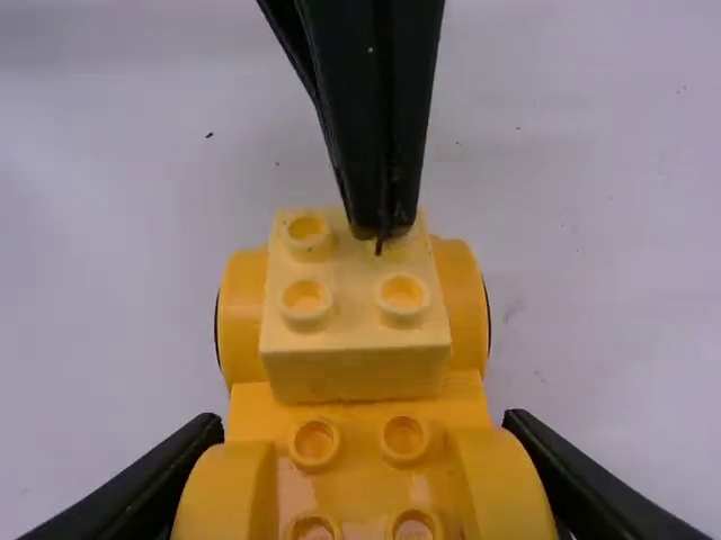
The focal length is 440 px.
Tell me which of the point at <237, 133> and the point at <652, 267> is more distant from the lens. point at <237, 133>
Quick one: depth of the point at <154, 144>? [centimeters] Digits only. 18.5
What depth would a depth sensor at the camera report for the point at <662, 63>? [centimeters] Digits only. 21.6
Say which is more distant from the camera: the point at <411, 239> or the point at <281, 100>. point at <281, 100>
